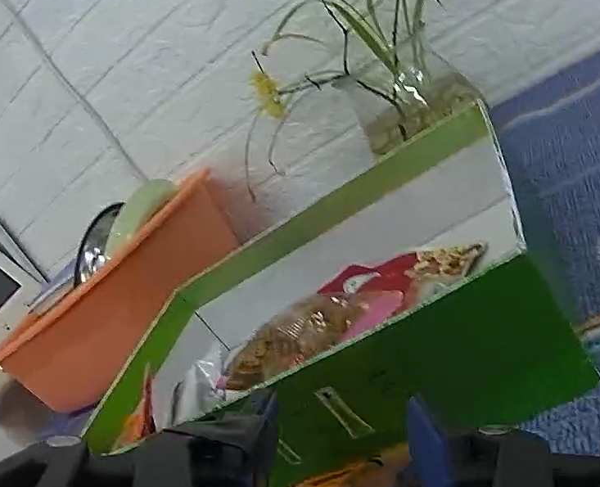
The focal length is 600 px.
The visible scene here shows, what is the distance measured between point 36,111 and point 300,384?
0.694 metres

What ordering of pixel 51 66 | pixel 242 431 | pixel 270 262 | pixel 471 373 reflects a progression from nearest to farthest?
pixel 242 431 < pixel 471 373 < pixel 270 262 < pixel 51 66

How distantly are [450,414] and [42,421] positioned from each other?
0.792 m

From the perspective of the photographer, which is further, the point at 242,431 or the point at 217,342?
the point at 217,342

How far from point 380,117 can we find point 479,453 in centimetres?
44.4

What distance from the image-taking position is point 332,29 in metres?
0.601

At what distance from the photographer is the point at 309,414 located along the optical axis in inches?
9.27

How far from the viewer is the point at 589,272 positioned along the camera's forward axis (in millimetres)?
270

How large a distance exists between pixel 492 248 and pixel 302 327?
0.136 metres

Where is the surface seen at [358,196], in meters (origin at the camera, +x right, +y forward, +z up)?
(0.040, 0.413, 0.032)

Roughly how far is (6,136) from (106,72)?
8.69 inches

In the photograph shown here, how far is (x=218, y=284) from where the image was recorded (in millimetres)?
468

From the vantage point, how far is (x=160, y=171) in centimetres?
75.9

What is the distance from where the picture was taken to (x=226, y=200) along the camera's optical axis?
0.751 meters

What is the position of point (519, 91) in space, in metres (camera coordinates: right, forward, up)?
(0.219, 0.574, 0.155)

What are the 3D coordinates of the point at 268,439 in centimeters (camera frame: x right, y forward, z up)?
(-0.6, 11.2, -3.7)

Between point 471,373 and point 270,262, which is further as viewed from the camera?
point 270,262

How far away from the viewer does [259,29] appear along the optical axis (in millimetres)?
626

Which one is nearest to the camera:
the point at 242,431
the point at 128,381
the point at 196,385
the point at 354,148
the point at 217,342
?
the point at 242,431

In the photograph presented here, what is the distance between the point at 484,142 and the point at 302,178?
1.139 ft

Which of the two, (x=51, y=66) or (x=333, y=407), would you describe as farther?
(x=51, y=66)

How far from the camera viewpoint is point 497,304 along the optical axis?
198 millimetres

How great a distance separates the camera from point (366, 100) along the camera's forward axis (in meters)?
0.510
